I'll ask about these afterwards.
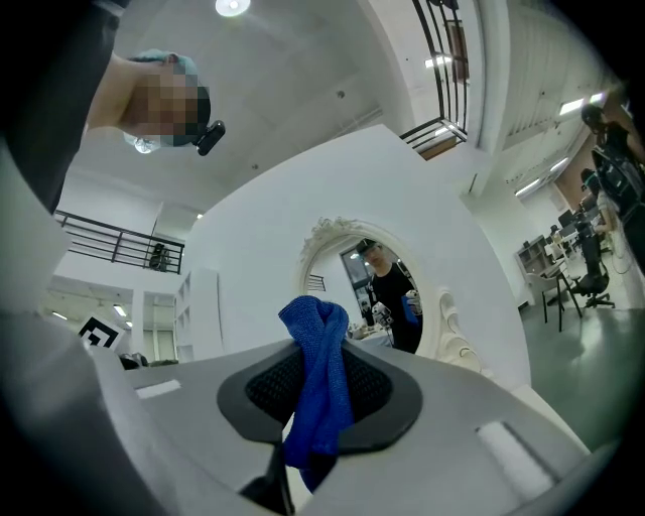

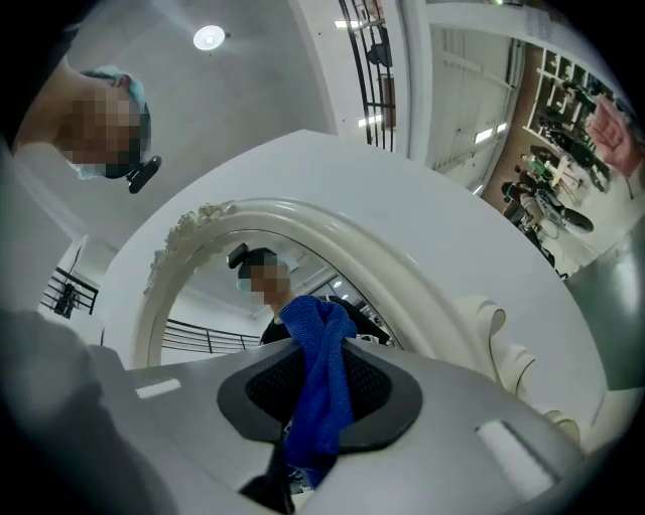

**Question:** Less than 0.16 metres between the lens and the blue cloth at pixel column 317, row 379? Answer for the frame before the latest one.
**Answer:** Yes

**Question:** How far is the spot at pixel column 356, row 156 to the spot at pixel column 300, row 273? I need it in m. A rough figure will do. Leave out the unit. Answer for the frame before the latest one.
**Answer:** 0.64

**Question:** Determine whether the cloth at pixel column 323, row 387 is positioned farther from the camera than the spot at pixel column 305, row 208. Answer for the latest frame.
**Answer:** No

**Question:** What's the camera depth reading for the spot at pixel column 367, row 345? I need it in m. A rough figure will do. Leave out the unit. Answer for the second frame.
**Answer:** 0.09

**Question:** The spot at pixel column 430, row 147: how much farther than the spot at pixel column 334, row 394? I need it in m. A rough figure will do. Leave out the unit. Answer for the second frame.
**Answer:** 1.55

